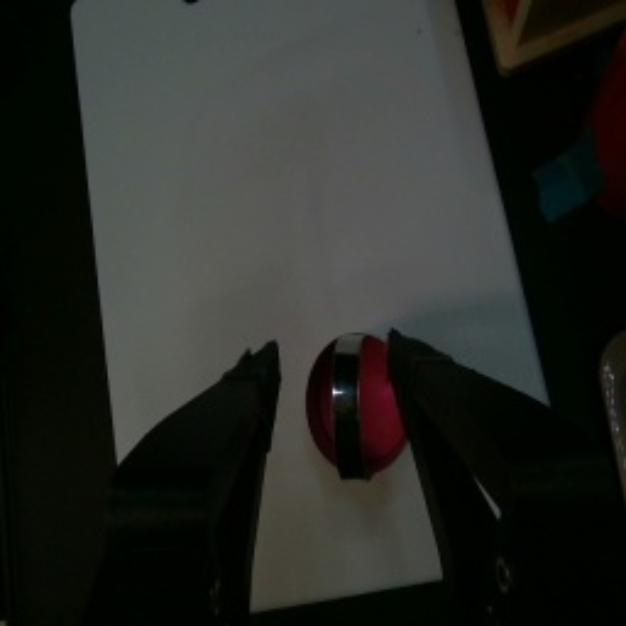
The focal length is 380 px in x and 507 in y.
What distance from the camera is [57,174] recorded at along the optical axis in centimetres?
29.4

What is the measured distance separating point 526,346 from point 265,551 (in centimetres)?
18.1

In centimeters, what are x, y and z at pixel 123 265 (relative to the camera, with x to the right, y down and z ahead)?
(-13.7, -2.6, 27.5)

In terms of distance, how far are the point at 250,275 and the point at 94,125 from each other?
0.519ft

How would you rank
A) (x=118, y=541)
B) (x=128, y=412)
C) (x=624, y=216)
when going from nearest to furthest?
(x=118, y=541) → (x=624, y=216) → (x=128, y=412)

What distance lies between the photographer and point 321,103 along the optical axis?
0.250 meters

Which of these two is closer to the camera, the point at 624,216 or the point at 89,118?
the point at 624,216

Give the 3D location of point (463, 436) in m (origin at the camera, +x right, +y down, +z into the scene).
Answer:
(0.035, 0.021, 0.088)

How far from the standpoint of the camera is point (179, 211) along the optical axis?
0.878 ft

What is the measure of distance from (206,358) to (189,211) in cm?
7.8

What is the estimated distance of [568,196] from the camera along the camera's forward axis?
214 millimetres

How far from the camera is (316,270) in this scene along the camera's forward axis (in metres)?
0.243

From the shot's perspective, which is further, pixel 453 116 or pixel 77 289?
pixel 77 289

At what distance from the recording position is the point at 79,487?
27.1 cm

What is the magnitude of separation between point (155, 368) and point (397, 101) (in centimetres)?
20.8

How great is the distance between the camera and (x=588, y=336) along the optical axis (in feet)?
0.680

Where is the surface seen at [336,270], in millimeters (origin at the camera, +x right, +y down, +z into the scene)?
(15, -20, 240)

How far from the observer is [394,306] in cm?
23.1

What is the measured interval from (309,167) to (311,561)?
185 mm

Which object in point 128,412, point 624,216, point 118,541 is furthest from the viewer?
point 128,412

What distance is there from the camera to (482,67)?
0.229 meters

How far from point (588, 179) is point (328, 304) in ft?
0.501

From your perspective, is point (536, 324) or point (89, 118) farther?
point (89, 118)
